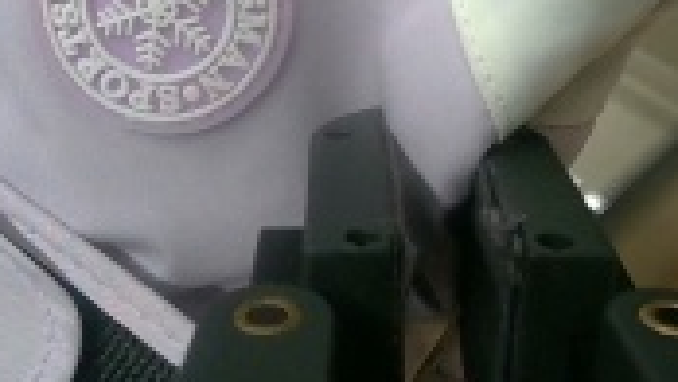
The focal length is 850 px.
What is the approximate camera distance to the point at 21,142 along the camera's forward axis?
0.335ft

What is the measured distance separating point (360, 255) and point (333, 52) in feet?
0.106

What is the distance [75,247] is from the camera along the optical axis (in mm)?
99

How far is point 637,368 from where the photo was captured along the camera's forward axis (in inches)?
2.59

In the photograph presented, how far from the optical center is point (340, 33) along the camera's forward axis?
9.8 cm

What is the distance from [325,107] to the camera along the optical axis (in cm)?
10.0

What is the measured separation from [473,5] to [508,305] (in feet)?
0.115

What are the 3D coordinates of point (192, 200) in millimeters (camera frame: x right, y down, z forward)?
(-17, 1, 102)

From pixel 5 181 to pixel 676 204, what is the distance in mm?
185

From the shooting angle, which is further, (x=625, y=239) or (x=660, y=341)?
(x=625, y=239)

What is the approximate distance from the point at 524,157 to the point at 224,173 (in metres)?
0.035

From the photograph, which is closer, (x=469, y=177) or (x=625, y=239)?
(x=469, y=177)

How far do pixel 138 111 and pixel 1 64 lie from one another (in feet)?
0.059

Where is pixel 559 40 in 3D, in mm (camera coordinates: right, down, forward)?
(25, -17, 94)

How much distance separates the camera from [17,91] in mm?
100

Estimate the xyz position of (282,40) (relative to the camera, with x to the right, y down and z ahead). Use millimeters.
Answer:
(-6, -17, 96)

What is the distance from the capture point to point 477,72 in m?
0.096

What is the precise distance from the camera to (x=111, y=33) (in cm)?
9.6

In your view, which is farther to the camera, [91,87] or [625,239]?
[625,239]

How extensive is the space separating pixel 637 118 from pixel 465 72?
241 millimetres

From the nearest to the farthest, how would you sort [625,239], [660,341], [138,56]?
1. [660,341]
2. [138,56]
3. [625,239]

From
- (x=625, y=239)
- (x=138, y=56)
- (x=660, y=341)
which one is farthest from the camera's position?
(x=625, y=239)

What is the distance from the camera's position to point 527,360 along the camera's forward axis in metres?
0.079
